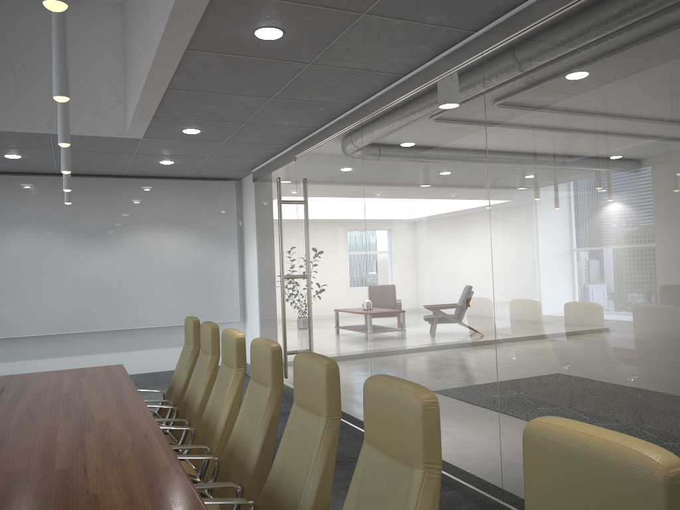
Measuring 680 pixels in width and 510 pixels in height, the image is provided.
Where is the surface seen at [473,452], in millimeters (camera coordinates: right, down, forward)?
(1027, 1523, 4541)

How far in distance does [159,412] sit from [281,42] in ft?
12.1

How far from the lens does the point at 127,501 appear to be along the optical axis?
2.40m

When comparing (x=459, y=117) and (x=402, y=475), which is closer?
(x=402, y=475)

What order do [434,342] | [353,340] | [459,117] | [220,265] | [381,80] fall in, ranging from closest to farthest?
1. [459,117]
2. [434,342]
3. [381,80]
4. [353,340]
5. [220,265]

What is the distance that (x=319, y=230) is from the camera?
724 cm

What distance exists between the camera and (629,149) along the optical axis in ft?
10.5

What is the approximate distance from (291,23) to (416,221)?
6.61 feet

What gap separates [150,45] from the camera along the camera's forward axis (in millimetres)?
4687

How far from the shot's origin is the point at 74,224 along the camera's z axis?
9.36 metres

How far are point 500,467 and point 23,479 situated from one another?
3077 millimetres

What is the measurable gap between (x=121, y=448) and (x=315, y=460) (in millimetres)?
1208

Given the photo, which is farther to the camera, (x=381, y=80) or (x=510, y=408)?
(x=381, y=80)

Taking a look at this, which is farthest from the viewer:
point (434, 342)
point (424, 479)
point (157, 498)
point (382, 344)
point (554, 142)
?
point (382, 344)

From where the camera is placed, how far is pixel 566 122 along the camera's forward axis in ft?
11.8

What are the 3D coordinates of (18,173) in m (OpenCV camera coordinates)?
(-5.01, -1.27, 9.19)

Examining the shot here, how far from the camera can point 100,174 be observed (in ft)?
31.3

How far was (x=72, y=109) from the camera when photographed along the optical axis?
666cm

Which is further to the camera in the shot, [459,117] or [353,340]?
[353,340]

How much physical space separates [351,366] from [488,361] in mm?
2406

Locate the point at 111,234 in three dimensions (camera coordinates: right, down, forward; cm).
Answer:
(-371, -33, 958)

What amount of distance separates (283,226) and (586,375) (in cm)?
556

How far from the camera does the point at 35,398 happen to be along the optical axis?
4.61 metres
